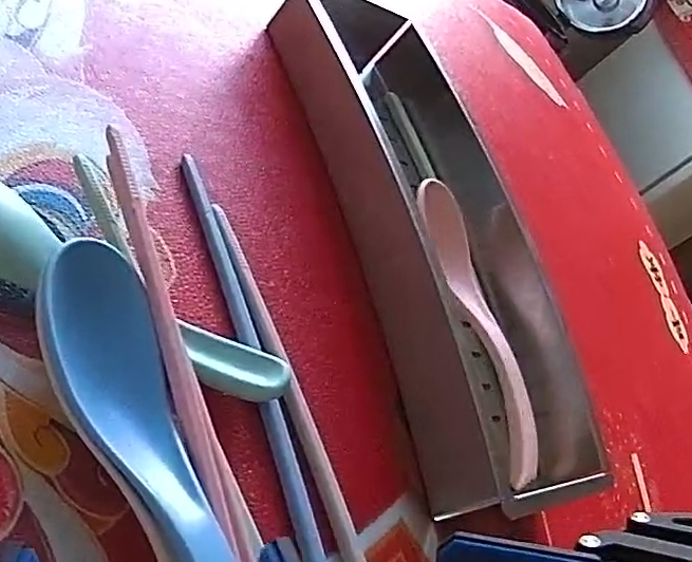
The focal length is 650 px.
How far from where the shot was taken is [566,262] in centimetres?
45.2

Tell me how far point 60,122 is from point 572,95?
0.641 m

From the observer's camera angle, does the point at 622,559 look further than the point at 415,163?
No

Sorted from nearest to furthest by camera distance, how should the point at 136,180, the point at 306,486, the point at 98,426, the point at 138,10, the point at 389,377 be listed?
the point at 98,426, the point at 306,486, the point at 136,180, the point at 389,377, the point at 138,10

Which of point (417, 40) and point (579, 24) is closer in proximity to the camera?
point (417, 40)

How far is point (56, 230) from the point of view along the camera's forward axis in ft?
0.655

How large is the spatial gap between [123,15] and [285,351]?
18.1 centimetres

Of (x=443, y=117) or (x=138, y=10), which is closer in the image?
(x=138, y=10)

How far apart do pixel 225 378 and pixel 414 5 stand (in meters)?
0.442

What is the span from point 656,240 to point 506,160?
299 mm

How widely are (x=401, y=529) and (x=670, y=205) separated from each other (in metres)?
1.926

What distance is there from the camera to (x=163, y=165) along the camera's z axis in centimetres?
24.6

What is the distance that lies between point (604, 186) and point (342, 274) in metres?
0.445

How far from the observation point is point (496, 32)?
25.67 inches

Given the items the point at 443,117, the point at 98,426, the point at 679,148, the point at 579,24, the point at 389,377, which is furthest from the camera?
the point at 679,148

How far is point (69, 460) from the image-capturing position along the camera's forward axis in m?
0.164

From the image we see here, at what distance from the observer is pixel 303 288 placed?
0.851 feet

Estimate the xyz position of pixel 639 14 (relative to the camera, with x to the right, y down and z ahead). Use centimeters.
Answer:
(75.9, -66.4, 139.5)

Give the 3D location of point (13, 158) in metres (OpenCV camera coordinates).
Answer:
(-0.112, -0.046, 0.203)

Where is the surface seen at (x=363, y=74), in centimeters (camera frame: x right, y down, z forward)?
(1.7, -12.9, 39.7)

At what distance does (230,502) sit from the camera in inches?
6.90

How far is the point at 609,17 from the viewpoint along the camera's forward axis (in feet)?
4.825

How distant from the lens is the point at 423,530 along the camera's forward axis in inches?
9.43
